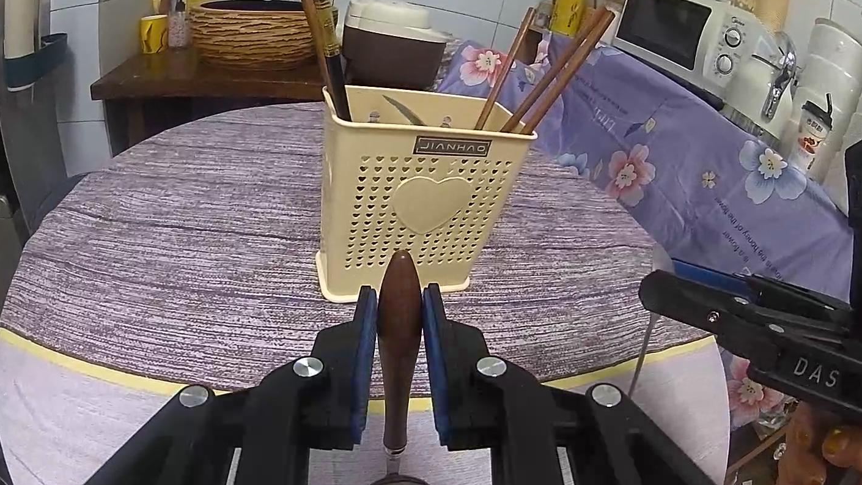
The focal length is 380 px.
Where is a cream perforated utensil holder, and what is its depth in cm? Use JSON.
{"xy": [422, 194], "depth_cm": 25.0}
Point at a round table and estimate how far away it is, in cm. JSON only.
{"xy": [186, 230], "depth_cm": 32.0}
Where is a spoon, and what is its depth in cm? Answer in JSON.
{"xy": [398, 340], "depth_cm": 11.3}
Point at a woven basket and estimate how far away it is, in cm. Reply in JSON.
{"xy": [253, 32], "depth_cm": 69.2}
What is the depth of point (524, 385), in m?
0.071
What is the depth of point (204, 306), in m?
0.256
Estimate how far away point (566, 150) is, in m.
1.016
